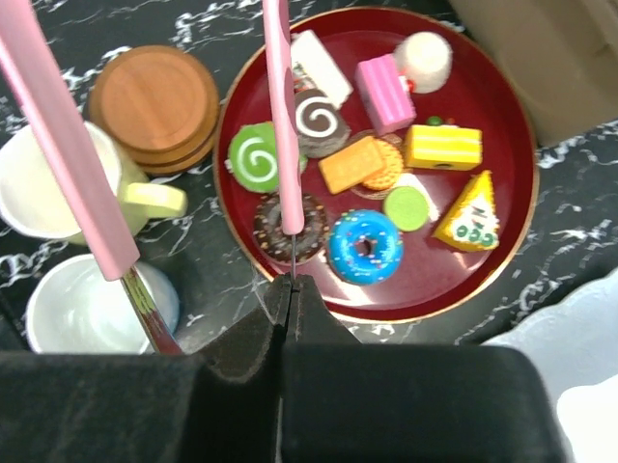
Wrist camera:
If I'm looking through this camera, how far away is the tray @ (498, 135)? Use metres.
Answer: About 0.420 m.
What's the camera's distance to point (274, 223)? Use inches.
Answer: About 14.2 in.
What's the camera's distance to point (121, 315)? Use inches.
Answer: About 12.5 in.
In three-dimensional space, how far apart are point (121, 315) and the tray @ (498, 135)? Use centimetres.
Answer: About 38.5 cm.
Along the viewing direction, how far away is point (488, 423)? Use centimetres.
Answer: About 3.0 cm.
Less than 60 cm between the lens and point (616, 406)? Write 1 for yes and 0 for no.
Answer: 1
